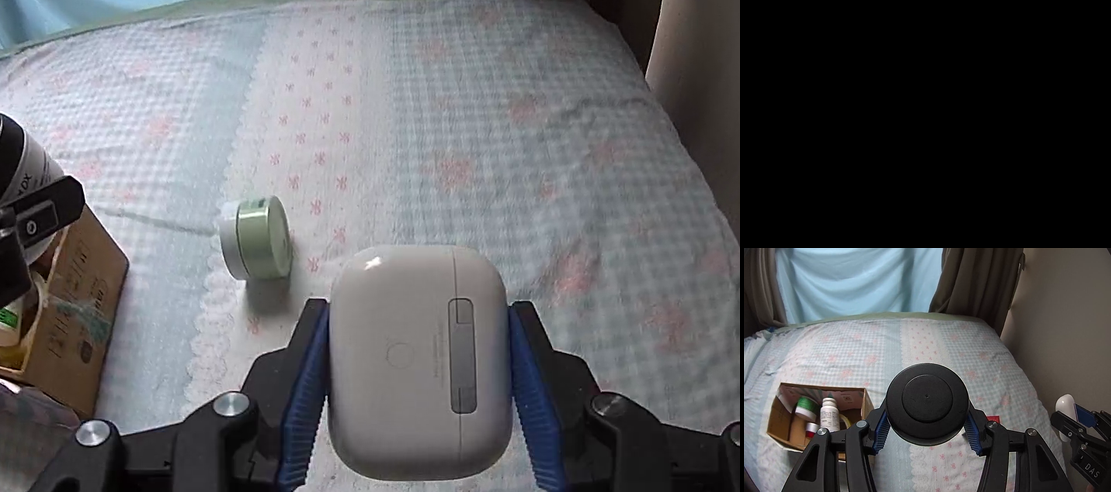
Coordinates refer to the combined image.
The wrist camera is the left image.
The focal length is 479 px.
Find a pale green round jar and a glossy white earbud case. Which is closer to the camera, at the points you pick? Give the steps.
Pale green round jar: pixel (257, 239), depth ≈ 35.4 cm
Glossy white earbud case: pixel (419, 361), depth ≈ 9.8 cm
Compare the depths: 9.8 < 35.4
Closer to the camera: glossy white earbud case
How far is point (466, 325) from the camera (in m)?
0.101
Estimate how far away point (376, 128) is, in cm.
50.9
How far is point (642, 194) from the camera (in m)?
0.446
